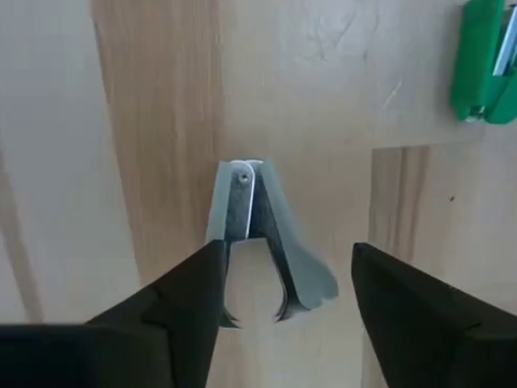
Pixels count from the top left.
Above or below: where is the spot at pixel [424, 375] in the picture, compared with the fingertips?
The spot at pixel [424, 375] appears below the fingertips in the picture.
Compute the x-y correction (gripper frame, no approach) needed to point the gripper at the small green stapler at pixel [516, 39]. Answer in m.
Shift 0.069m right and 0.063m up.
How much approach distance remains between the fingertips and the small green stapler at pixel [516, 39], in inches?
0.8in or so.
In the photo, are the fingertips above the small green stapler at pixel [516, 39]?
No.
